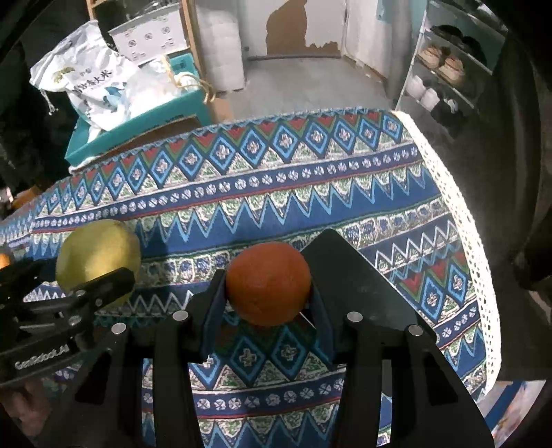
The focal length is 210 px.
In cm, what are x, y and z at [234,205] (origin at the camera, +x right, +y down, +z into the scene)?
(-3.2, -1.7, 21.1)

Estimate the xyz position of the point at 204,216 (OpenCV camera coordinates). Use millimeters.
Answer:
(-63, -7, 208)

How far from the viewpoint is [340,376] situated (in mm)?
134

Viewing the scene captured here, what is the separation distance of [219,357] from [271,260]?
11.5 cm

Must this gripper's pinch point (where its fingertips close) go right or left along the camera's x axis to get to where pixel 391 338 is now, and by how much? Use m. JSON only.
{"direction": "right", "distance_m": 0.047}

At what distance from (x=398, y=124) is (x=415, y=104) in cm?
72.7

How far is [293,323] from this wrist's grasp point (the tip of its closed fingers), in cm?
6.0

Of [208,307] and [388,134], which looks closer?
[208,307]

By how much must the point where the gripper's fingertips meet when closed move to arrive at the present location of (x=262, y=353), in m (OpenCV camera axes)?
(-0.005, 0.070, 0.022)

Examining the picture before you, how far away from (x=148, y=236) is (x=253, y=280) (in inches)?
6.19

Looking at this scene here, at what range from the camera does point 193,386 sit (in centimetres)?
13.5

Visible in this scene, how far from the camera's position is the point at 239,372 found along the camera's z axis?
14.3 centimetres

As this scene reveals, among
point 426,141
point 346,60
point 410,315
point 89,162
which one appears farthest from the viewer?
point 346,60

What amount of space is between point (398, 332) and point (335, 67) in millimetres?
1560

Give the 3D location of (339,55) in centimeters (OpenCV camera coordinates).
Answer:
(55.8, -128.5, 118.8)

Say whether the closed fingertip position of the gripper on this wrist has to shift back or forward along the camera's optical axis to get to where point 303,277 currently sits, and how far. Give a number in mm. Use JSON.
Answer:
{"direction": "back", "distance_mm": 30}

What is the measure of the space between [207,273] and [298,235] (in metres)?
0.091

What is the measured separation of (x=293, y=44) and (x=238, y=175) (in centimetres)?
149.9

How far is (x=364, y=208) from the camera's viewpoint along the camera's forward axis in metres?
0.198

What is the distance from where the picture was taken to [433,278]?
155 millimetres

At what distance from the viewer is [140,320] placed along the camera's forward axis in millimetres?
164

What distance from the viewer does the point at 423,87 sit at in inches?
21.33

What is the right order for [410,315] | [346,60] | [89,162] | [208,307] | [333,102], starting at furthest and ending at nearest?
[346,60] → [333,102] → [89,162] → [410,315] → [208,307]

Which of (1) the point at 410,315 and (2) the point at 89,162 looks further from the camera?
(2) the point at 89,162

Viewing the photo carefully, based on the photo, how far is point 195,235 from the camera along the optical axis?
20.1 centimetres

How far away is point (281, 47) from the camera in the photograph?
1110 millimetres

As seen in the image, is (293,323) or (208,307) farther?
(293,323)
